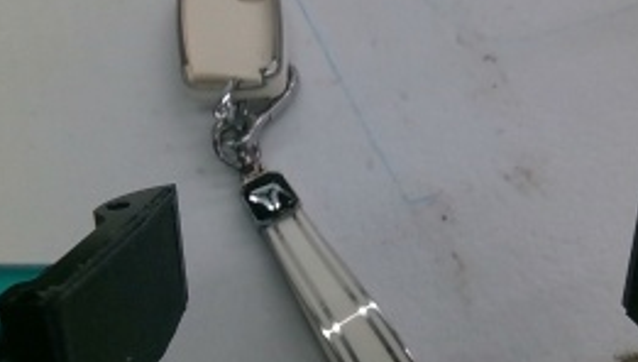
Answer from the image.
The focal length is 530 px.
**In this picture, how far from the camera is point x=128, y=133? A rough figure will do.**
Around 198 mm.

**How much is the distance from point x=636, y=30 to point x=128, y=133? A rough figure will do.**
Around 212 mm.

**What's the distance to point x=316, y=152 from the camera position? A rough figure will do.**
Around 192 mm.

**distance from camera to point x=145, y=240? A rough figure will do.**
Around 88 mm.

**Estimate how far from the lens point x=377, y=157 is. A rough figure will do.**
Around 190 mm.

